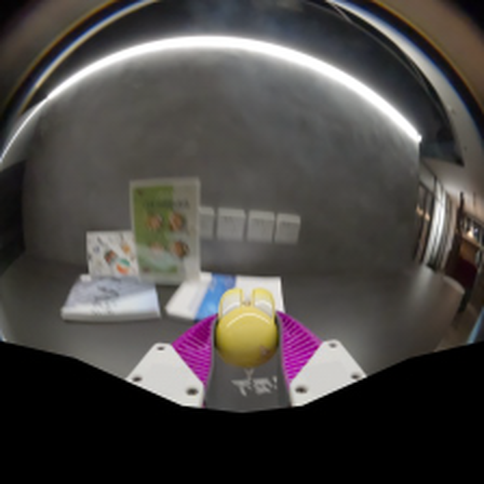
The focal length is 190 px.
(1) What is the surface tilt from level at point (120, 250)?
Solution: Roughly 73 deg
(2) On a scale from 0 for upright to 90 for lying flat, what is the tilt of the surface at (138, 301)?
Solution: Roughly 87 deg
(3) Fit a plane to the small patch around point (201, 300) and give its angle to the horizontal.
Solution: Roughly 2 deg
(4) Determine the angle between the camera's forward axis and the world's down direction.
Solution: Roughly 73 deg
